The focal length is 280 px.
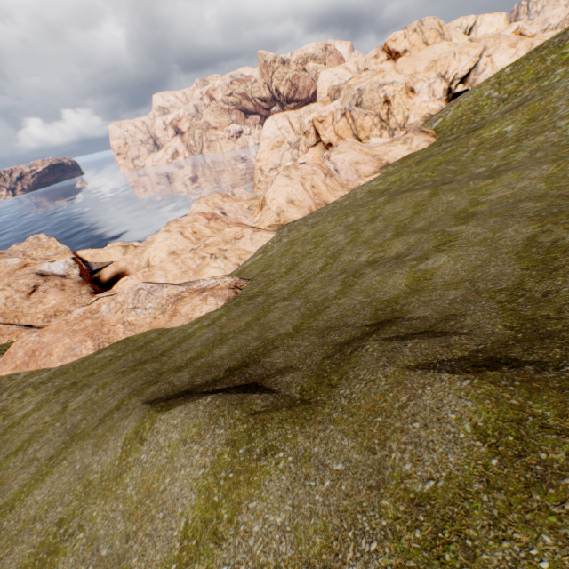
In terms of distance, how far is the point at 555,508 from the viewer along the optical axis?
2.61 meters

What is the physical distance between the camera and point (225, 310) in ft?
53.0

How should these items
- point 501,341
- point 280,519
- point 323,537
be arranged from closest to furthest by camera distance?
point 323,537, point 280,519, point 501,341

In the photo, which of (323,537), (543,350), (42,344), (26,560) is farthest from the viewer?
(42,344)

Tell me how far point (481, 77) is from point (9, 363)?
85925 millimetres

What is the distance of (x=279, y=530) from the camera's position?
3.64m

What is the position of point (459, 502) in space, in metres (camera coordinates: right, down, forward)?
(1.85, 2.31, 3.01)

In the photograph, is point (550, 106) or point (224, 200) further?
point (224, 200)

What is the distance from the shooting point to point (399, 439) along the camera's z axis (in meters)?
3.93

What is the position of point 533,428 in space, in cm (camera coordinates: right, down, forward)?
(287, 165, 327)

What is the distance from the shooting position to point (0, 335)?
2600cm

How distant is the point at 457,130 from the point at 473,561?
5747 cm

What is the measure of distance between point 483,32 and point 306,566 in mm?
116175

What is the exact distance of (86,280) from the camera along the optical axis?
116 ft

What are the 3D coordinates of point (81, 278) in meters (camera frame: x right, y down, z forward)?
(-24.39, -0.69, 34.16)

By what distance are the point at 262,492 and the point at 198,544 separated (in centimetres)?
117

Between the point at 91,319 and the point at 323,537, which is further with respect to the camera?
the point at 91,319

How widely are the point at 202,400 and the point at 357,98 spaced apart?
75601 millimetres

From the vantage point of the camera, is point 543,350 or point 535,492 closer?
point 535,492

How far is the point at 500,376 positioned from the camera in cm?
404

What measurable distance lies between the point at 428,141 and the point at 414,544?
2101 inches

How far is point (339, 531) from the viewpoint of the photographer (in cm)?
335

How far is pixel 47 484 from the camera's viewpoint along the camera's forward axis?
739 centimetres
